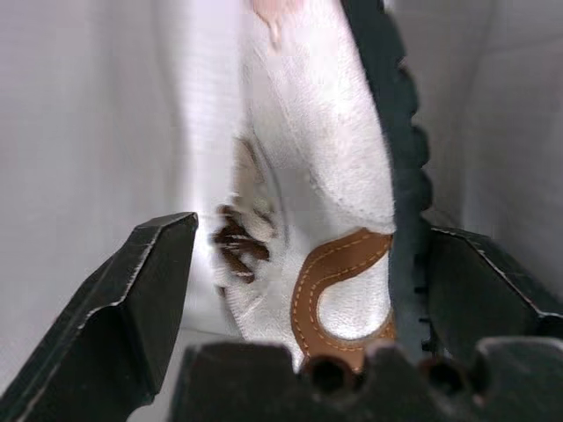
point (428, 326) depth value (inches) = 3.5
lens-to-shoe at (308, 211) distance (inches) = 3.4
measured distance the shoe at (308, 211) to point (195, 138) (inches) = 5.3
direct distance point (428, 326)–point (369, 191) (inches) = 1.6
